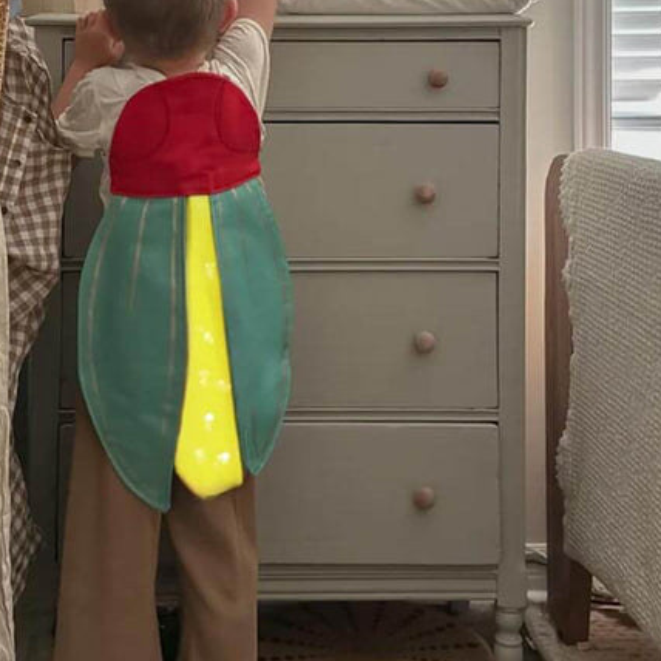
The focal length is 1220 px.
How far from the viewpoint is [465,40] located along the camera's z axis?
1837 mm

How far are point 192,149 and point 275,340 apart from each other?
0.94ft

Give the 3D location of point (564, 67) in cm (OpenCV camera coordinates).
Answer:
(46, -52, 244)

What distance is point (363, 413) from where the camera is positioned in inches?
73.8

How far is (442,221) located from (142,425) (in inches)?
22.2

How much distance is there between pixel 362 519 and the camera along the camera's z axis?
1877mm

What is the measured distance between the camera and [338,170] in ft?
6.04

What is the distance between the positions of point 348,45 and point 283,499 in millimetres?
694

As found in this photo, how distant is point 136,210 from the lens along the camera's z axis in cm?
159

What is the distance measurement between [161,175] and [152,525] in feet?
1.55

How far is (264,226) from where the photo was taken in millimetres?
1649

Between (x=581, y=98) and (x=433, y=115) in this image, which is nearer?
(x=433, y=115)

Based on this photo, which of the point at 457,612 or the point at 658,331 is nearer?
the point at 658,331

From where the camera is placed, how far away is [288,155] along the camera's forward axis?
72.4 inches

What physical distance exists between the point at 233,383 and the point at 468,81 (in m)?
0.60

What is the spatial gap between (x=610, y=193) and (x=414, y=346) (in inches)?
14.9

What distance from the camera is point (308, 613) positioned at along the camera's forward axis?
7.49 feet

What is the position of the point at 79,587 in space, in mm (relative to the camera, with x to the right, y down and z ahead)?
(-339, 347, 1640)

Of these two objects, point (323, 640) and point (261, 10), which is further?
point (323, 640)

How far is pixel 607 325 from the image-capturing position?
6.17ft

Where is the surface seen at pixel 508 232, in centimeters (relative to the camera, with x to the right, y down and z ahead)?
(27, -15, 186)
